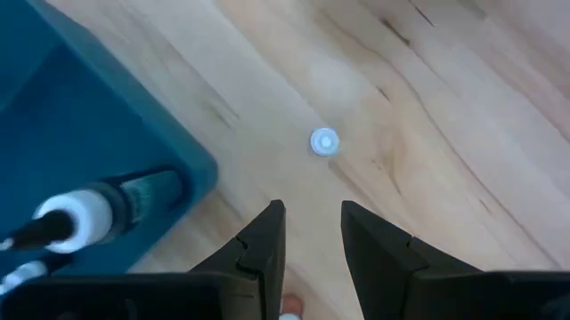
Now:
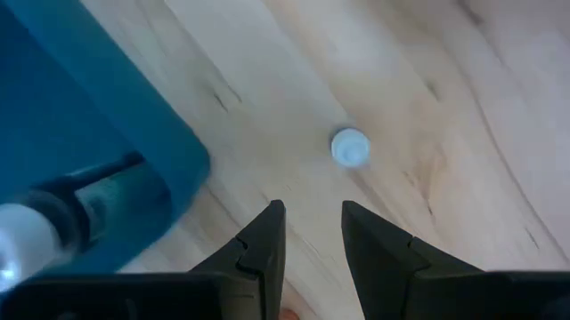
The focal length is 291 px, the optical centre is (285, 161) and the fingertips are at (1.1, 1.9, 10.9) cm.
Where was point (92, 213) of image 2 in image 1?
[134, 202]
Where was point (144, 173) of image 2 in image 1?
[168, 180]
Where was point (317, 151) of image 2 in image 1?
[300, 149]
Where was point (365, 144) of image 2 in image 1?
[337, 140]
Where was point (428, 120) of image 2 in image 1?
[384, 117]
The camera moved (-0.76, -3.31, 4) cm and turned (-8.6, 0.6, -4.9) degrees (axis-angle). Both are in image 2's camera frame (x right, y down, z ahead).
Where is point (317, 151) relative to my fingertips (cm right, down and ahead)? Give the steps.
Same point in image 1: (300, 149)
Lens distortion: small
With the camera's turn undone = (300, 149) rotated by (8.6, -0.6, 4.9) degrees = (300, 106)
Disparity in y = 106 - 151 = -45 px
Pixels from centre = 106 - 161 = -55 px
Depth = (focal length · move down - pixels from centre · move ahead) / disparity = (291 · (-3.31) - (-55) · 4) / (-45) = (-963.21 - (-220)) / (-45) = -743.21 / (-45) = 16.5 cm
Right of the camera = (x - centre x) · depth / focal length = (317 - 285) · 16.5 / 291 = 1.8 cm
Down from the camera = (y - centre y) · depth / focal length = (151 - 161) · 16.5 / 291 = -0.6 cm
From the fingertips = (right, down, depth) - fingertips = (1.8, -0.6, 16.5) - (1.1, 1.9, 10.9) = (0.7, -2.5, 5.6) cm
Between the fingers? no
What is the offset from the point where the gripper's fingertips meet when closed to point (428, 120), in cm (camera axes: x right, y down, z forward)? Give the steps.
Same point in image 1: (384, 117)
Lens distortion: small
With the camera's turn undone = (384, 117) rotated by (8.6, -0.6, 4.9) degrees = (389, 80)
Disparity in y = 80 - 120 = -40 px
Pixels from centre = 80 - 161 = -81 px
Depth = (focal length · move down - pixels from centre · move ahead) / disparity = (291 · (-3.31) - (-81) · 4) / (-40) = (-963.21 - (-324)) / (-40) = -639.21 / (-40) = 16.0 cm
Right of the camera = (x - centre x) · depth / focal length = (428 - 285) · 16.0 / 291 = 7.9 cm
Down from the camera = (y - centre y) · depth / focal length = (120 - 161) · 16.0 / 291 = -2.3 cm
From the fingertips = (right, down, depth) - fingertips = (7.9, -2.3, 16.0) - (1.1, 1.9, 10.9) = (6.8, -4.2, 5.1) cm
Between the fingers? no
